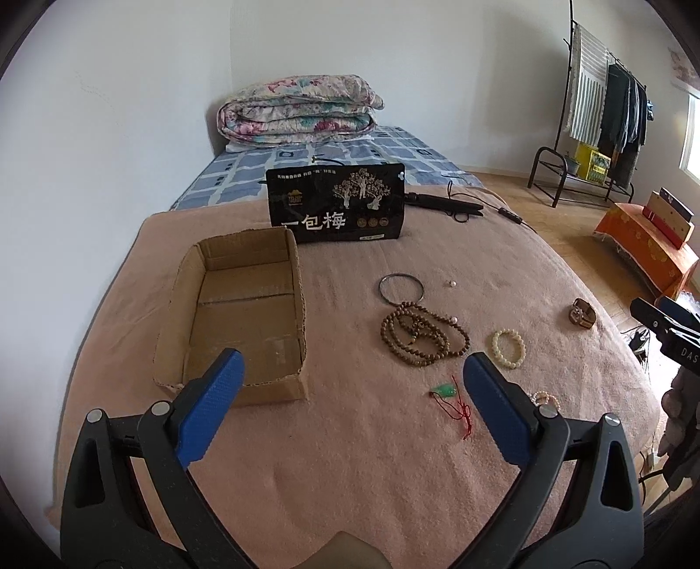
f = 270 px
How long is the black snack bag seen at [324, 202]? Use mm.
235 millimeters, roughly.
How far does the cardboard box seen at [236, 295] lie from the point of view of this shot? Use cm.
Close to 37.7 centimeters.
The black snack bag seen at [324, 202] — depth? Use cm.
44.7 centimeters, roughly.
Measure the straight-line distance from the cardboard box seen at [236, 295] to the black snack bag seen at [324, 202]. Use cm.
About 21.0 centimeters.
